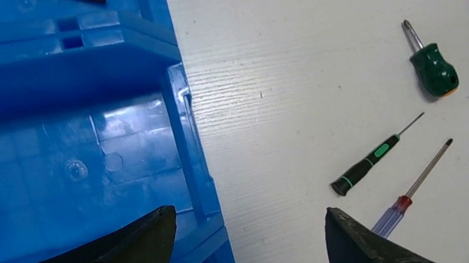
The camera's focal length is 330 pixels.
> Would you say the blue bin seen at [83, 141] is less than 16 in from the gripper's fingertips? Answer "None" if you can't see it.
yes
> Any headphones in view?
no
